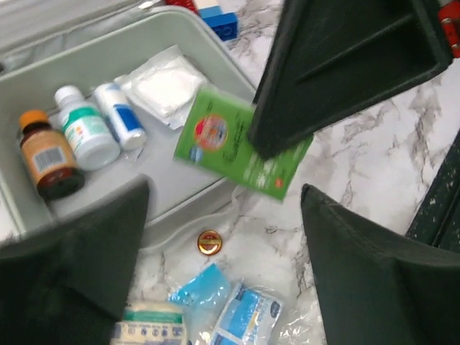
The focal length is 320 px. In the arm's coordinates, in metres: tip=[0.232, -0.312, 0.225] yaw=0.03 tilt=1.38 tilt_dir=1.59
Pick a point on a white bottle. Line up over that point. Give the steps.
White bottle: at (94, 147)
Where the gripper would land: (219, 266)
Error right in the image ≈ -0.132 m
Error up in the image ≈ 0.110 m
Image right, in the arm's axes = (cos(yaw), sin(yaw)) = (cos(0.03), sin(0.03)) = (1.000, 0.030)
Image up, in the arm's axes = (-sin(yaw), cos(yaw)) = (-0.030, 1.000)
Move = error right · image right + error up · image up = -0.132 · (1.000, 0.030) + 0.110 · (-0.030, 1.000) = (-0.135, 0.106) m
New position = tip + move = (0.232, -0.312) + (-0.135, 0.106) = (0.097, -0.206) m
Length of the move = √((-0.135)² + 0.106²) = 0.172 m
Lined up before moving (within 0.02 m)? 0.172 ≥ 0.02, so no
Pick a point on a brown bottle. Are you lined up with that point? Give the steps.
Brown bottle: at (57, 175)
Where the gripper would land: (219, 266)
Error right in the image ≈ -0.162 m
Error up in the image ≈ 0.076 m
Image right, in the arm's axes = (cos(yaw), sin(yaw)) = (cos(0.03), sin(0.03)) = (1.000, 0.030)
Image up, in the arm's axes = (-sin(yaw), cos(yaw)) = (-0.030, 1.000)
Move = error right · image right + error up · image up = -0.162 · (1.000, 0.030) + 0.076 · (-0.030, 1.000) = (-0.164, 0.071) m
New position = tip + move = (0.232, -0.312) + (-0.164, 0.071) = (0.068, -0.241) m
Length of the move = √((-0.164)² + 0.071²) = 0.179 m
Lined up (within 0.02 m)? 0.179 ≥ 0.02, so no
